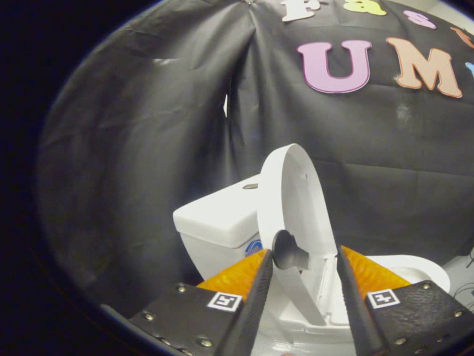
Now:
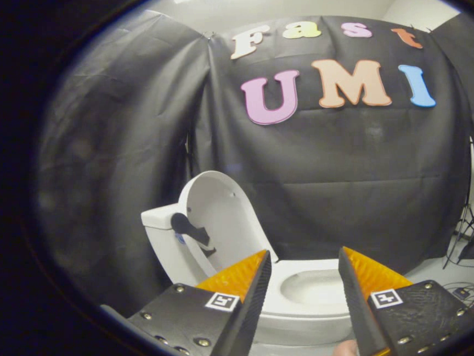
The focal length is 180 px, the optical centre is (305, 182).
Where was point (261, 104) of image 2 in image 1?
[324, 69]
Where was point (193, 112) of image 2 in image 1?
[236, 71]
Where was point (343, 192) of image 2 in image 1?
[409, 181]
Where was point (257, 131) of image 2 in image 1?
[315, 98]
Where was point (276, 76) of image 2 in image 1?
[343, 43]
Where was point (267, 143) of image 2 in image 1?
[328, 114]
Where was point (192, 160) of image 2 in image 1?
[232, 126]
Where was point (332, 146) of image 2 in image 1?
[404, 130]
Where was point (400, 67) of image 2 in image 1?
[466, 64]
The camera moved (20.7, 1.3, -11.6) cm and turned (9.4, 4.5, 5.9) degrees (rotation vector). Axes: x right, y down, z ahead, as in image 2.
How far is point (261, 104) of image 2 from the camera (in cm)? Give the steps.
Match in image 1: (324, 69)
Lens distortion: too large to triangulate
Depth by eye ≈ 84.3 cm
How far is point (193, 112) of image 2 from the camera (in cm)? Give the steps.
Match in image 1: (236, 71)
Lens distortion: too large to triangulate
Depth by eye ≈ 77.0 cm
